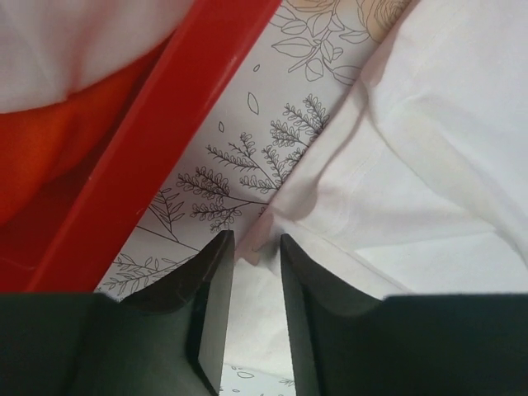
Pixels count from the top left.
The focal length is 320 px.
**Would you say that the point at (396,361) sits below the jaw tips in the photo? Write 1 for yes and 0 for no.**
1.

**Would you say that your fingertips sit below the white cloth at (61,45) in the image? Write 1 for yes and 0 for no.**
1.

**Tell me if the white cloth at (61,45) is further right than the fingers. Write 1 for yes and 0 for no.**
0

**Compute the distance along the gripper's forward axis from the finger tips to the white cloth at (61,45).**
12 mm.

